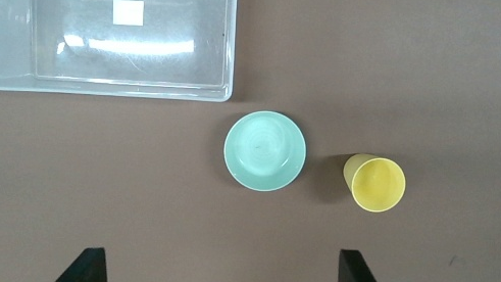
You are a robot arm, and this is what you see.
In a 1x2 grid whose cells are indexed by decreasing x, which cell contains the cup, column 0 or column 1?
column 0
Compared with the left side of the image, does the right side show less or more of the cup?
more
